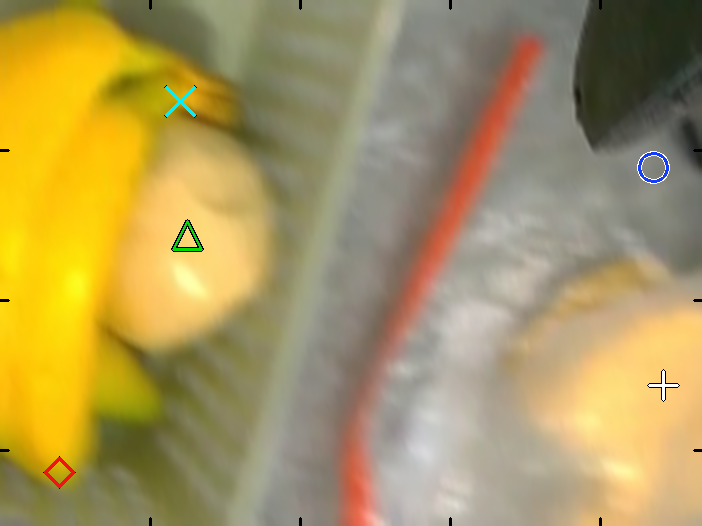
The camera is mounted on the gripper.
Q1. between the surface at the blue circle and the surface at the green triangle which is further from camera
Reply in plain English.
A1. It would be the surface at the blue circle.

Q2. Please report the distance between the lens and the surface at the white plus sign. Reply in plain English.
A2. The surface at the white plus sign sits about 0.480 metres away.

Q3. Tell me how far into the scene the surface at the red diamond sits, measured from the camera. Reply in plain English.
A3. I'd say 0.341 metres.

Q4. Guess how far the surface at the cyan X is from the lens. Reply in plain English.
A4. That's 0.329 metres.

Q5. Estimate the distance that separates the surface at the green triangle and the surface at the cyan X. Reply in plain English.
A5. It's about 0.045 metres.

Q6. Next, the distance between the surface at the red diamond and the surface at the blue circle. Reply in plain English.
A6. About 0.326 metres.

